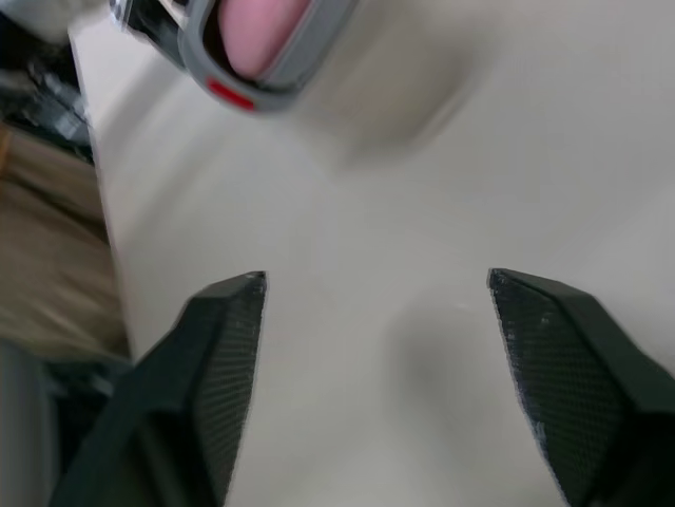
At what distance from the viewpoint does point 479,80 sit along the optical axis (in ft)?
0.50

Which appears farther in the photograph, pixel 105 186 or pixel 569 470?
pixel 105 186

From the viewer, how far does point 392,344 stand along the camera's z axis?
0.13m

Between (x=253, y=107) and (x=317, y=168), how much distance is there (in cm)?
5.3

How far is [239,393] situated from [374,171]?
11.5 centimetres

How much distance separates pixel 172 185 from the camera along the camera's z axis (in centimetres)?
27.1

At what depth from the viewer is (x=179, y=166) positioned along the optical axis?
0.893 ft

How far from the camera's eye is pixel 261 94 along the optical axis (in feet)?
0.45

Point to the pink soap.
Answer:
(263, 33)

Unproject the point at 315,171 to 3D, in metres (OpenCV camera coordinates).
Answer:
(-0.011, -0.039, 0.189)

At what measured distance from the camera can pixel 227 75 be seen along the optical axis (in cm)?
13.3

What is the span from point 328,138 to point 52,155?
90.6cm

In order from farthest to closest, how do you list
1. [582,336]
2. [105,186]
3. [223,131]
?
[105,186] > [223,131] > [582,336]

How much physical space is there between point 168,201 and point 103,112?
0.644 feet

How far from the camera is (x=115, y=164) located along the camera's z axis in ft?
1.11

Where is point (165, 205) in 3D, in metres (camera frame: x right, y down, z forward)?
(-0.116, -0.034, 0.270)

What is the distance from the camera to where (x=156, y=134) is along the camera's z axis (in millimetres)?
307

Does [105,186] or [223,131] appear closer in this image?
[223,131]
